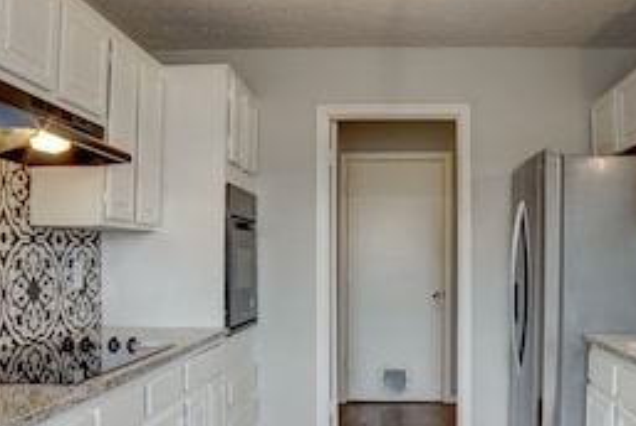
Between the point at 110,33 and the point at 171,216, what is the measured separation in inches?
36.1

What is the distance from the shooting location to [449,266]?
557 cm

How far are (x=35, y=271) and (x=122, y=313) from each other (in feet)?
1.92

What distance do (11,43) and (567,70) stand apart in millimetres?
2948

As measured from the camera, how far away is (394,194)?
5704 millimetres

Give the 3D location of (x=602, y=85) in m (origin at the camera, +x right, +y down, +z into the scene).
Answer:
(1.68, -0.74, 3.80)

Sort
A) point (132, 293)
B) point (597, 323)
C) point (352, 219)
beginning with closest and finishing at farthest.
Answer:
point (597, 323), point (132, 293), point (352, 219)

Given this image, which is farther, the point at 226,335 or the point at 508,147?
the point at 508,147

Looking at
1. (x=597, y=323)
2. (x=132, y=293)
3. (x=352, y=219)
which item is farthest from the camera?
(x=352, y=219)

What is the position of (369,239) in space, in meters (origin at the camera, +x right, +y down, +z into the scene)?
(0.48, 0.24, 5.69)

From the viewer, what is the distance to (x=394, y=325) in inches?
222

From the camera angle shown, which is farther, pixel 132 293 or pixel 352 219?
pixel 352 219

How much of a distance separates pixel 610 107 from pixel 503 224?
867 mm

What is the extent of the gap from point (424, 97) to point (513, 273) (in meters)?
1.19

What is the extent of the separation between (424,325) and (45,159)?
368 cm

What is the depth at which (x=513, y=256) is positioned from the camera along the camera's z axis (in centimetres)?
337

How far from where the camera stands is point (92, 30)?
2.65 metres

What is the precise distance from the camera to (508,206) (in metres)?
3.80

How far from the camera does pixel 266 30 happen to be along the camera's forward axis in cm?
374

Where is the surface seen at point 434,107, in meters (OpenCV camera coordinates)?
(0.70, -0.60, 3.88)

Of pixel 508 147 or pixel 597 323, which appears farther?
pixel 508 147

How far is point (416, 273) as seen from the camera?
5.61 metres

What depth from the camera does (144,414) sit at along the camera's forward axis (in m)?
2.25
